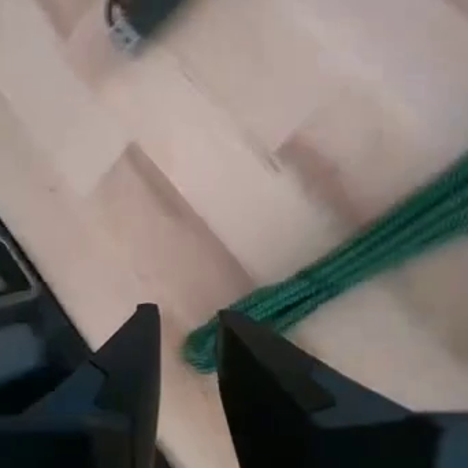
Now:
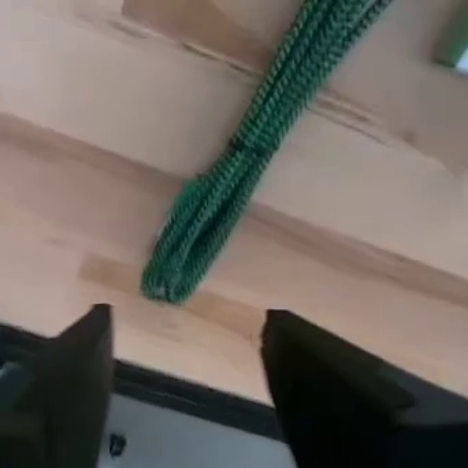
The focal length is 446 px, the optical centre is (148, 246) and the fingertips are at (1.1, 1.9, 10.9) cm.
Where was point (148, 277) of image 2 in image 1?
[191, 341]
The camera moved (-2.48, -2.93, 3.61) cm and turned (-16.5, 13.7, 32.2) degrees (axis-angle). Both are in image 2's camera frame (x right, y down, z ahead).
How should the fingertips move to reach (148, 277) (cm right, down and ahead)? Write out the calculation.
Same point in image 1: (191, 341)
Lens distortion: small
Corrected for the turn = (191, 341) rotated by (16.5, -13.7, -32.2) degrees = (97, 210)
Disparity in y = 210 − 277 = -67 px
Pixels from centre = 210 − 246 = -36 px
Depth = (focal length × move down − pixels from centre × move ahead) / disparity = (446 × (-2.93) − (-36) × 3.61) / (-67) = (-1306.78 − (-129.96)) / (-67) = -1176.82 / (-67) = 17.6 cm
Right of the camera = (x − centre x) × depth / focal length = (148 − 148) × 17.6 / 446 = 0.0 cm
Down from the camera = (y − centre y) × depth / focal length = (277 − 246) × 17.6 / 446 = 1.2 cm
Offset = (right, down, depth) − fingertips = (0.0, 1.2, 17.6) − (1.1, 1.9, 10.9) = (-1.1, -0.7, 6.7) cm
Between the fingers? no
